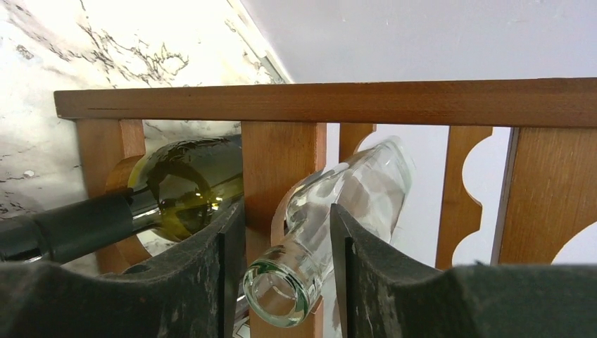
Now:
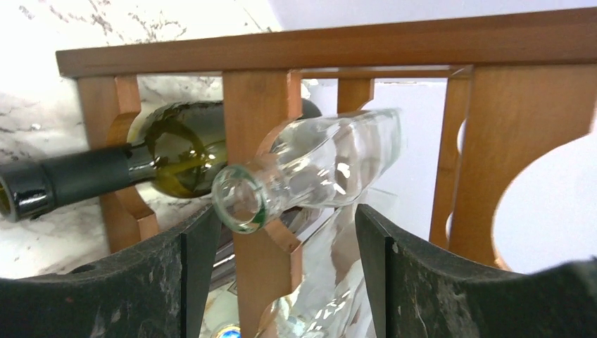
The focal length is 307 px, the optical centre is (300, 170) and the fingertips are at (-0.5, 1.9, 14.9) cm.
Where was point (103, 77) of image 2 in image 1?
[105, 120]
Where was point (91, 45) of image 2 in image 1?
[93, 84]
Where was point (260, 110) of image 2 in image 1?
[284, 161]
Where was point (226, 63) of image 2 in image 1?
[247, 113]
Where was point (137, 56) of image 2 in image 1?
[146, 101]
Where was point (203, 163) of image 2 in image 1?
[210, 205]
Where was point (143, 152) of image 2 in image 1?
[146, 197]
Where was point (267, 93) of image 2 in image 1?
[292, 144]
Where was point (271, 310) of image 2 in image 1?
out of view
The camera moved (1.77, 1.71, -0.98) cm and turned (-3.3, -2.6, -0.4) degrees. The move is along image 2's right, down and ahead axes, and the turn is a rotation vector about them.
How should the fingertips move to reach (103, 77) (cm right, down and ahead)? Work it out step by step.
Match in image 1: (105, 120)
Lens distortion: small
Corrected for the turn = (105, 120) rotated by (3.3, 2.6, 0.4) degrees = (122, 102)
Parallax in y = 102 - 77 = 25 px
Pixels from centre = 102 - 170 = -68 px
Depth = (focal length * move down - pixels from centre * move ahead) / parallax = (307 * 1.71 - (-68) * (-0.98)) / 25 = (524.97 - 66.64) / 25 = 458.33 / 25 = 18.3 cm
Right of the camera ≈ -11.9 cm
Down from the camera ≈ -5.6 cm
From the fingertips = (right, down, depth) - fingertips = (-11.9, -5.6, 18.3) - (-0.5, 1.9, 14.9) = (-11.4, -7.5, 3.4) cm
Between the fingers? no
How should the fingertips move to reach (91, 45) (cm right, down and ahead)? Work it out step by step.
Match in image 1: (93, 84)
Lens distortion: small
Corrected for the turn = (93, 84) rotated by (3.3, 2.6, 0.4) degrees = (110, 66)
Parallax in y = 66 - 45 = 21 px
Pixels from centre = 66 - 170 = -104 px
Depth = (focal length * move down - pixels from centre * move ahead) / parallax = (307 * 1.71 - (-104) * (-0.98)) / 21 = (524.97 - 101.92) / 21 = 423.05 / 21 = 20.1 cm
Right of the camera ≈ -13.9 cm
Down from the camera ≈ -8.4 cm
From the fingertips = (right, down, depth) - fingertips = (-13.9, -8.4, 20.1) - (-0.5, 1.9, 14.9) = (-13.4, -10.3, 5.2) cm
Between the fingers? no
